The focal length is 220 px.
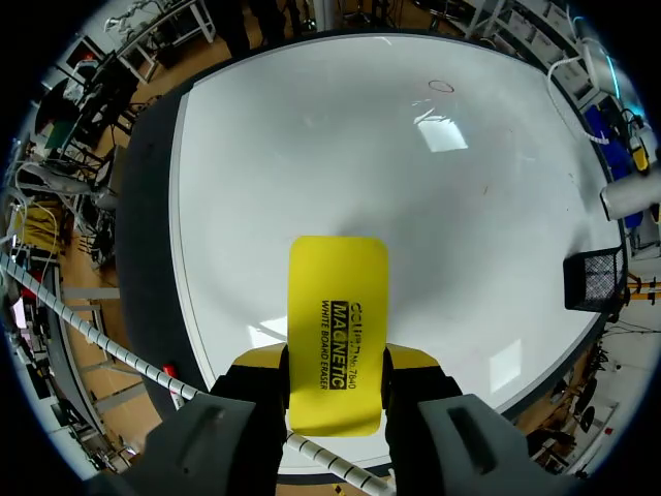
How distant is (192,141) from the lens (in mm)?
207

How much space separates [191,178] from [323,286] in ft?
0.715

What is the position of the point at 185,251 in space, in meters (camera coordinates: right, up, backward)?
(-0.160, 0.002, -0.191)

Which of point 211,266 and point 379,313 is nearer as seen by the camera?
point 379,313

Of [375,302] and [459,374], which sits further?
[459,374]

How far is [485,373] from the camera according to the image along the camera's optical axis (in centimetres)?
16.5

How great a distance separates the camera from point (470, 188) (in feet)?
0.609

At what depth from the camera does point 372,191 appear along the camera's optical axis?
7.44 inches

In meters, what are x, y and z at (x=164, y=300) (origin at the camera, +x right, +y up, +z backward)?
(-0.198, -0.055, -0.190)

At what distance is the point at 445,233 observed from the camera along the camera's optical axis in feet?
0.598

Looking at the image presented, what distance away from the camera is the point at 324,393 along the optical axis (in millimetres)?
84

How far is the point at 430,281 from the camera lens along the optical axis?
17.9cm

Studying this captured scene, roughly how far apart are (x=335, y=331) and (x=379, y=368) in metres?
0.027

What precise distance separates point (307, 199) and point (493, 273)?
19.6 centimetres

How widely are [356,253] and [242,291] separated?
5.24 inches

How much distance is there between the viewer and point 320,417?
0.082 m

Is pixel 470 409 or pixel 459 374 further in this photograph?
pixel 459 374

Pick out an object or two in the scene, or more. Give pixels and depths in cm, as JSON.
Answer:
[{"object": "yellow eraser", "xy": [339, 321], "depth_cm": 9.1}]
